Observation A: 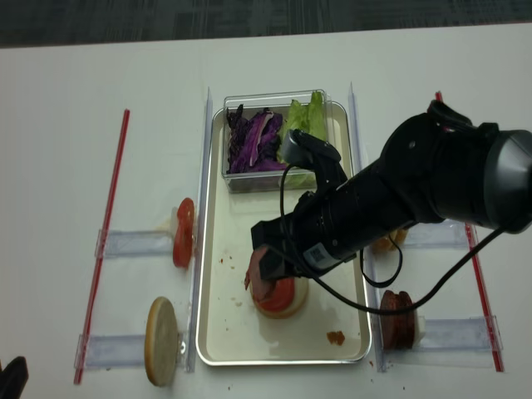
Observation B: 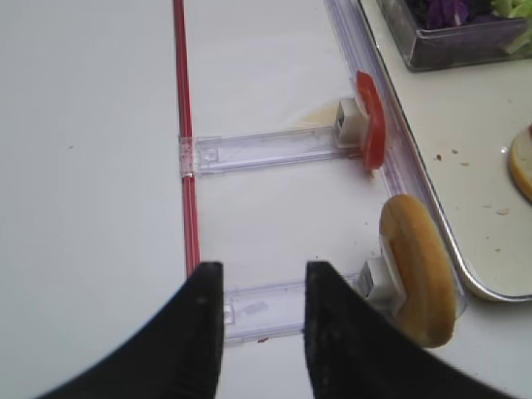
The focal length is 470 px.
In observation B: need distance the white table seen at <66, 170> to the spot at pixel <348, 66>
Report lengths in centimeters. 26.4
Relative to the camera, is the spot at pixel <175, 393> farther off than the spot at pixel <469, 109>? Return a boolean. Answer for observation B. false
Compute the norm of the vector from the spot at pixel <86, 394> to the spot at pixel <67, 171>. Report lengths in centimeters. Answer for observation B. 34.8
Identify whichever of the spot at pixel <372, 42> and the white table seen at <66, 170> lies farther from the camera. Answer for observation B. spot at pixel <372, 42>
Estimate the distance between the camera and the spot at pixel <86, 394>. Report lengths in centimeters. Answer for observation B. 6.2
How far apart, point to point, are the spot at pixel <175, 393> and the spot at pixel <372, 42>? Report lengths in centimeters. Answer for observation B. 42.9
